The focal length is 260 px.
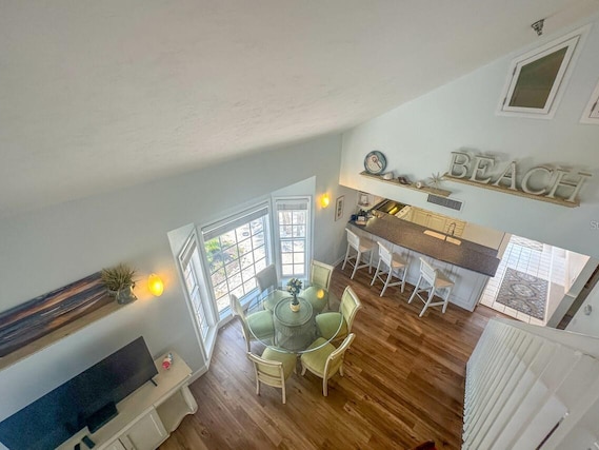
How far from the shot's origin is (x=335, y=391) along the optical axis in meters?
3.48

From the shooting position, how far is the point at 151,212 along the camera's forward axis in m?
2.57

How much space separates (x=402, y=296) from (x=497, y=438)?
11.1ft

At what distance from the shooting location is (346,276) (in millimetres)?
5564

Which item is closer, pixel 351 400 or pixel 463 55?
pixel 463 55

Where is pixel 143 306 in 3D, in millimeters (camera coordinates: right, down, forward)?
(-1636, 852, 2809)

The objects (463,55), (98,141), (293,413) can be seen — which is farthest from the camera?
(293,413)

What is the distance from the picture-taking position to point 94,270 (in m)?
2.32

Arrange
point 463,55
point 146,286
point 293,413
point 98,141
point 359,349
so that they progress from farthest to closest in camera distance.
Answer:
point 359,349, point 293,413, point 146,286, point 463,55, point 98,141

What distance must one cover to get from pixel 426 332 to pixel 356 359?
53.4 inches

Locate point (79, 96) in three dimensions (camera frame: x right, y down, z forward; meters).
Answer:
(-0.72, -0.42, 0.87)

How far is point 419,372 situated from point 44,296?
433 cm

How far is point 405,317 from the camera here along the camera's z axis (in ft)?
15.0

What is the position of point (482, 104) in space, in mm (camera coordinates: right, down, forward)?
(2298, -1504, 3273)

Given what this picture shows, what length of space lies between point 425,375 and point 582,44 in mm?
4177

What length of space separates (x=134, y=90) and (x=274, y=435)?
3.60 meters

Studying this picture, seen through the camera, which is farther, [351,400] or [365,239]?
[365,239]

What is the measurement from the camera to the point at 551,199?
302 cm

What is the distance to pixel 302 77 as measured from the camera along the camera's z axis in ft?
4.77

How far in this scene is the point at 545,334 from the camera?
1734mm

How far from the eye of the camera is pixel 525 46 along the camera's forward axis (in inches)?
111

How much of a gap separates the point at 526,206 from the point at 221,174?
12.5 ft

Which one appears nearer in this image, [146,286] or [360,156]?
[146,286]
